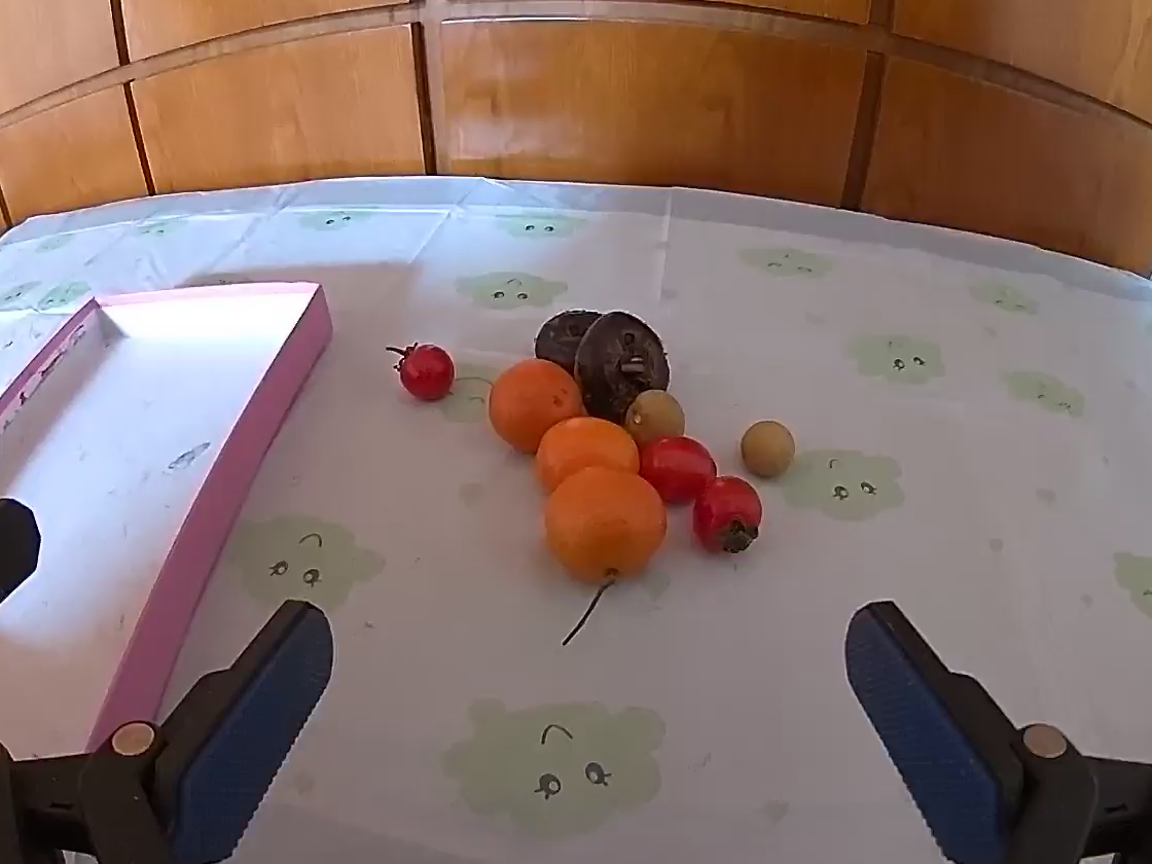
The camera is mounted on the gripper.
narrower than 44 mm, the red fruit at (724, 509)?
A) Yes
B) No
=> A) Yes
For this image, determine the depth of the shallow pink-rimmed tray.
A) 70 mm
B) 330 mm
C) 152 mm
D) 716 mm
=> B) 330 mm
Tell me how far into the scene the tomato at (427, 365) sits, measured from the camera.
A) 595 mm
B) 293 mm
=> B) 293 mm
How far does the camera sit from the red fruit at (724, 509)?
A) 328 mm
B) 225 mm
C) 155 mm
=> B) 225 mm
